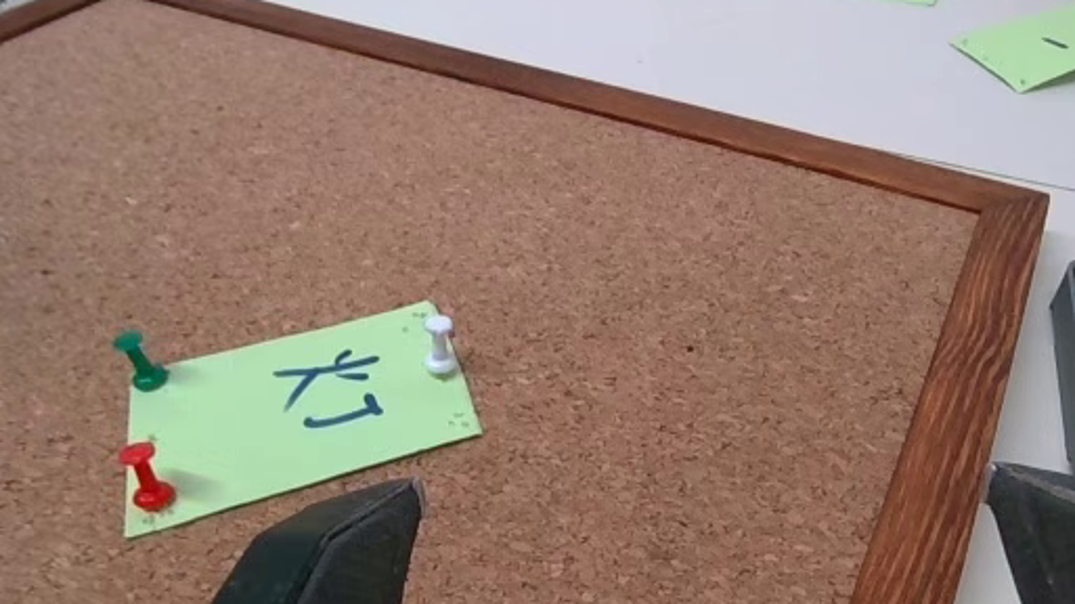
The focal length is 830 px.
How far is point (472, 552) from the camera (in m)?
0.163
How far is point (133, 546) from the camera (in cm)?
16.3
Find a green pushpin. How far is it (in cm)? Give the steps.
Pixel: (141, 359)
Edge pixels: (118, 334), (158, 388)
Span in pixels = √((158 − 118)² + (388 − 334)²) = 67 px
Real span ≈ 1.5 cm
Depth = focal length × real span / span in pixels = 830 × 1.5 / 67 = 18.6 cm
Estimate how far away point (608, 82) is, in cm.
32.1
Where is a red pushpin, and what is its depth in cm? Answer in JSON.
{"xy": [145, 475], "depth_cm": 16.4}
